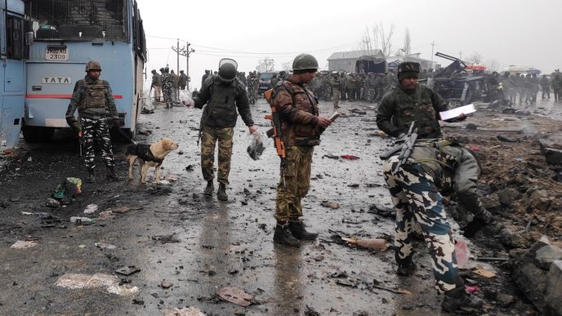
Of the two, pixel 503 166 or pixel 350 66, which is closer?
pixel 503 166

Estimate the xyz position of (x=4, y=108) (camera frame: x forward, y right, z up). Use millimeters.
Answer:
(7184, -4388, 791)

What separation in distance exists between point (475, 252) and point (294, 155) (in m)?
2.09

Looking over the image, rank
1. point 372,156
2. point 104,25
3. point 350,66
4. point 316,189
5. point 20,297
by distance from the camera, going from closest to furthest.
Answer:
point 20,297
point 316,189
point 104,25
point 372,156
point 350,66

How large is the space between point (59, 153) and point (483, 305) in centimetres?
806

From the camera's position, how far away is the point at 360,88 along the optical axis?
94.6 ft

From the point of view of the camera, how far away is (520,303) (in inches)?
137

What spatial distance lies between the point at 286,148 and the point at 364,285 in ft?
4.78

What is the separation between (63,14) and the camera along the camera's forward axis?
8.06 m

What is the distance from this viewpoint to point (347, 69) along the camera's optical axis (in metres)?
74.7

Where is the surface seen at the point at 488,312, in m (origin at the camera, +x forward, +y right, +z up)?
(3.33, 1.53, -1.13)

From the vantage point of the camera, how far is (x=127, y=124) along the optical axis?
27.1 ft

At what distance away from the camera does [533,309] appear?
3.37 m

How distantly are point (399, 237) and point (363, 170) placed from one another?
460cm

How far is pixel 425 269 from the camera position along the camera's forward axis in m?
4.09

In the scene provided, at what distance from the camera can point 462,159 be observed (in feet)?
11.4

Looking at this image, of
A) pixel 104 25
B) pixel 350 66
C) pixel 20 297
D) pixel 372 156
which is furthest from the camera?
pixel 350 66

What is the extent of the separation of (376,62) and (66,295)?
108 feet

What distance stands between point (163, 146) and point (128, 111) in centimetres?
211

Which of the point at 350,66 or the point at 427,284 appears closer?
the point at 427,284

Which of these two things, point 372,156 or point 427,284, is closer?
point 427,284

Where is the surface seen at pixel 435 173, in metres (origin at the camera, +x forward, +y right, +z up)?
(3.39, 1.16, -0.12)

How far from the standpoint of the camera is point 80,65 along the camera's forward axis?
8008mm
